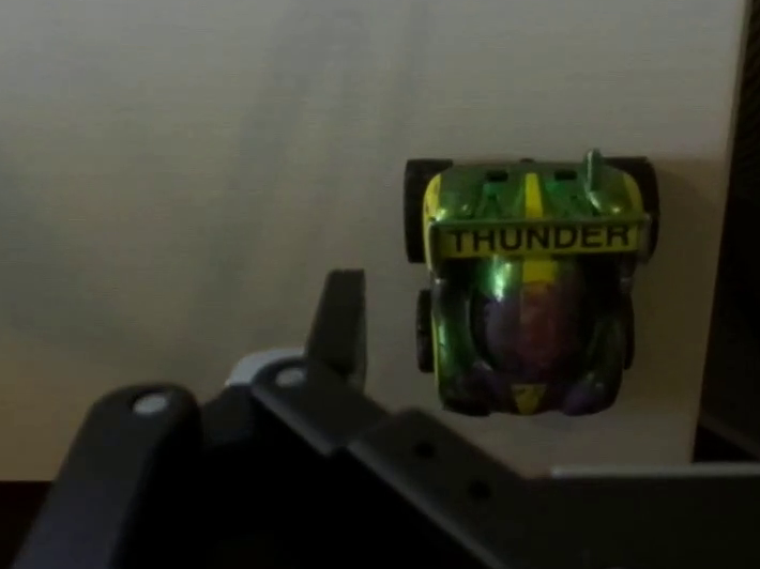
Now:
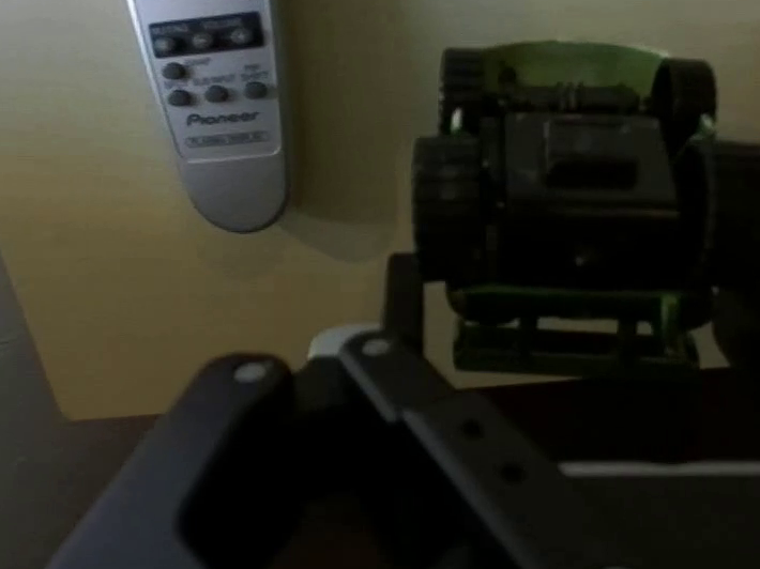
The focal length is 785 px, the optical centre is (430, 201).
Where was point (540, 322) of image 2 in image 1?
moved
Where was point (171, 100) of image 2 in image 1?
out of view
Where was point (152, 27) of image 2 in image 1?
out of view
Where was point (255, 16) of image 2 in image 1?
out of view
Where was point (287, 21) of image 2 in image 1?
out of view
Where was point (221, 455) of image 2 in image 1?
on the gripper
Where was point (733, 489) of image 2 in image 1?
on the gripper
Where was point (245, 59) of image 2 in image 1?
out of view
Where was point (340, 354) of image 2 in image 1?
on the gripper
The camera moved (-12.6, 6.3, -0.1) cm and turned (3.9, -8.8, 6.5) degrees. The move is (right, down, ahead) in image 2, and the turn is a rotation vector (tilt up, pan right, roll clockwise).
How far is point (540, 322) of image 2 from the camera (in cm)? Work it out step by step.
In image 1: it moved, so can't triangulate
Depth by eye ≈ 16.8 cm
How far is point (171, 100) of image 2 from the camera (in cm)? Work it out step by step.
In image 1: out of view, so can't triangulate
Depth by eye ≈ 23.8 cm
